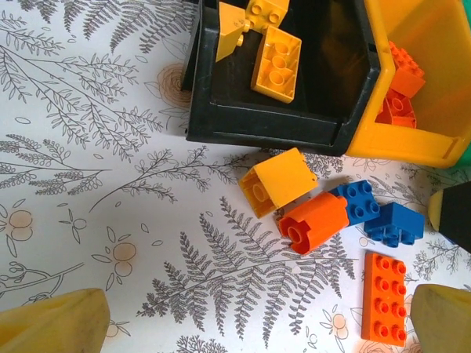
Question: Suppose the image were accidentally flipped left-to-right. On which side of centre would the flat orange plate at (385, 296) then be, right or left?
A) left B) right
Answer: A

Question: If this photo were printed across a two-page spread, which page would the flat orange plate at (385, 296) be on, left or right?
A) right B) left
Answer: A

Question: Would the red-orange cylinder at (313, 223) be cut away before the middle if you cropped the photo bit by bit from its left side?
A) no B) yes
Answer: A

